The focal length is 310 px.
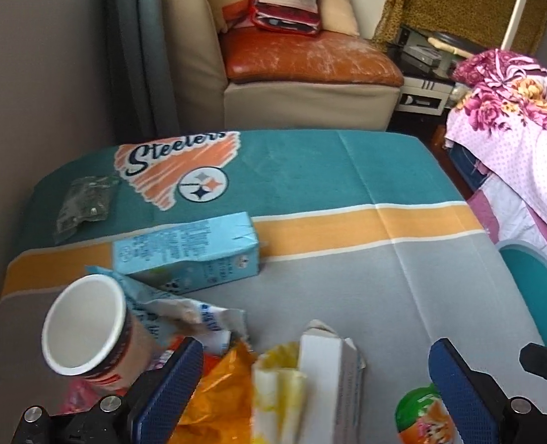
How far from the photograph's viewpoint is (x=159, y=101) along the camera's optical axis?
31.13 inches

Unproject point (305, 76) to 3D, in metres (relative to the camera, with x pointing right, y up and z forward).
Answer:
(0.088, 0.468, 0.896)

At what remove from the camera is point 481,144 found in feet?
2.018

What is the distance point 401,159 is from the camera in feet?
1.351

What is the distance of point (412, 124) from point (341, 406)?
1.528 meters

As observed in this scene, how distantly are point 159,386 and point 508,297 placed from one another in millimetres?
359

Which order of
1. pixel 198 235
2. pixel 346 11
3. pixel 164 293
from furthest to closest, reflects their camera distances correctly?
pixel 346 11 → pixel 198 235 → pixel 164 293

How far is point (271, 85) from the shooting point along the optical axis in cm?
90.4

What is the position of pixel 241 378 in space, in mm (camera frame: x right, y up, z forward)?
(-19, -81, 145)

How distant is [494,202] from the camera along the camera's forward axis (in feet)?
1.988

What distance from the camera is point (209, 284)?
0.857 feet

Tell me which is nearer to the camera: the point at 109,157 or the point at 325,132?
the point at 109,157

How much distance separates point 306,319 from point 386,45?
160.4 centimetres

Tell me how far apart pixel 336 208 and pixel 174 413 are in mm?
287

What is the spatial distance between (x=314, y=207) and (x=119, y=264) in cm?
20.9

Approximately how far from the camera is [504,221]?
1.867 feet

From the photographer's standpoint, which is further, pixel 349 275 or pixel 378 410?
pixel 349 275

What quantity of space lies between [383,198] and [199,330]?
25.9 centimetres

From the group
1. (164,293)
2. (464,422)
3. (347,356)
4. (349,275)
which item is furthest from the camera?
(349,275)

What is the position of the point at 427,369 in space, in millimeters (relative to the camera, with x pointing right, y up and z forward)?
(132, -127, 217)

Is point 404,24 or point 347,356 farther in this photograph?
point 404,24

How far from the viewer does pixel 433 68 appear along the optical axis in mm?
1303

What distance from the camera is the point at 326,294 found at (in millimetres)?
265
